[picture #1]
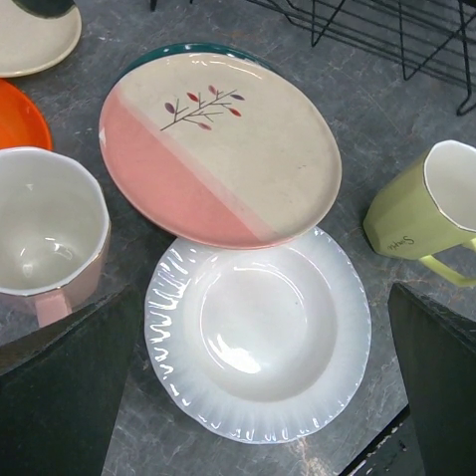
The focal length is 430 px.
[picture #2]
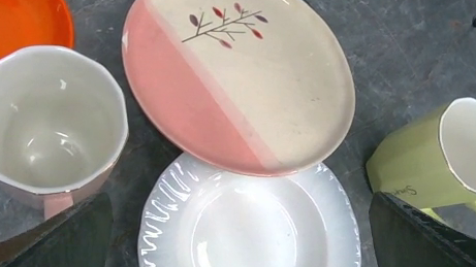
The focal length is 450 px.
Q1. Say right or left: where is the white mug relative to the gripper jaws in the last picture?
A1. left

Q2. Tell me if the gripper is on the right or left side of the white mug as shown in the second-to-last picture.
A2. right

